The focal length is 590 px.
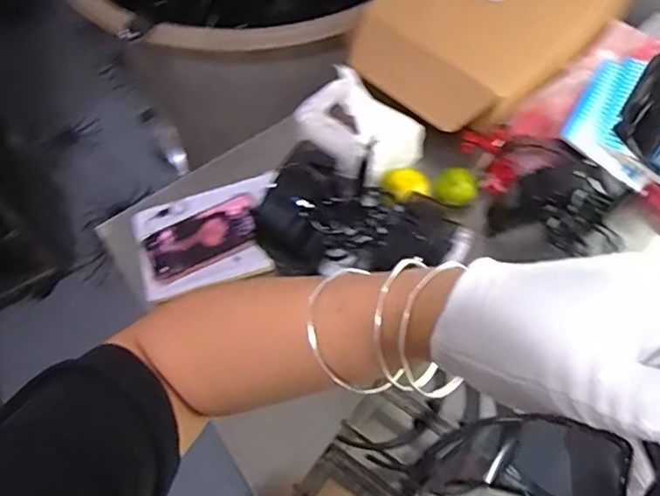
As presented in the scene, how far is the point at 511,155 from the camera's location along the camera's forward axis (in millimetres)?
818

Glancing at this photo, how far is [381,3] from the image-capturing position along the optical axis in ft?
3.066

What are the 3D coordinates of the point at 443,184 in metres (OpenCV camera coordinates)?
(0.153, -0.085, 0.794)

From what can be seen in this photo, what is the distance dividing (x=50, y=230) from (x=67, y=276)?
0.152m

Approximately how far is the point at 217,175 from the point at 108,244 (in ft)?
0.618

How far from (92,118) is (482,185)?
1566mm

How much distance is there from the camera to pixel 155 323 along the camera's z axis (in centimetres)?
37.3

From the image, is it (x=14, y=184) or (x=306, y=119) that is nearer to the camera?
(x=306, y=119)

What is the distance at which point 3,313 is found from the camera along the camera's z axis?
166.9 cm

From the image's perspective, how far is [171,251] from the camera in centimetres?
79.2

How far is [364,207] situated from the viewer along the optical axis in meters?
0.640

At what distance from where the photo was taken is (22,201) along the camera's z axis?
1.582 m

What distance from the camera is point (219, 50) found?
3.452 feet

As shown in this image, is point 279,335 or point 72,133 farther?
point 72,133

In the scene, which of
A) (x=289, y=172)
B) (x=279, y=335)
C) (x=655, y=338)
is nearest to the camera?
(x=655, y=338)

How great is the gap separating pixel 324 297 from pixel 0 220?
58.62 inches

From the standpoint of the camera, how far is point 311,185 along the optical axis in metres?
0.631

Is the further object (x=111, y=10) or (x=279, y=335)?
(x=111, y=10)

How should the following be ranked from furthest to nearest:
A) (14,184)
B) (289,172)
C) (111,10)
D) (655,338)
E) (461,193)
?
(14,184) > (111,10) > (461,193) > (289,172) > (655,338)

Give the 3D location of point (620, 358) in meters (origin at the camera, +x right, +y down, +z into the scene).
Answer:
(0.104, 0.040, 0.212)

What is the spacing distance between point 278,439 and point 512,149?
513 millimetres

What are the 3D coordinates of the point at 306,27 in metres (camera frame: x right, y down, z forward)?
(-0.040, -0.382, 1.023)

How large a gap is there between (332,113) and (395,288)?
55.1 cm
